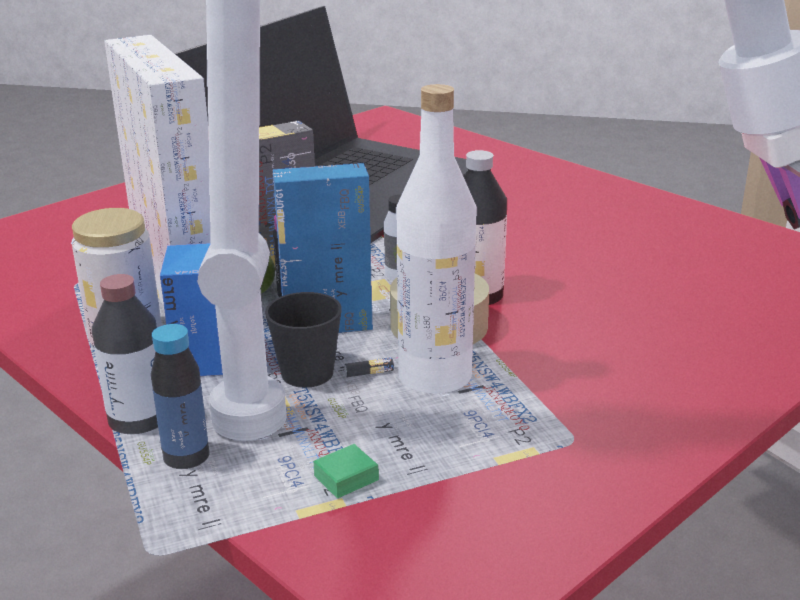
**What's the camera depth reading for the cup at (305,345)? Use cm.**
Around 98.8 centimetres.

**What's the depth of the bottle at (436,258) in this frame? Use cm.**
The camera is 93.8 centimetres from the bottle at (436,258).

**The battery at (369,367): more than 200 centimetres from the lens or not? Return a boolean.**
False

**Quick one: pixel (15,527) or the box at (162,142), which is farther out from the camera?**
Pixel (15,527), it's more distant.

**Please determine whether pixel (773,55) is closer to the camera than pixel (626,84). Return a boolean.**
True

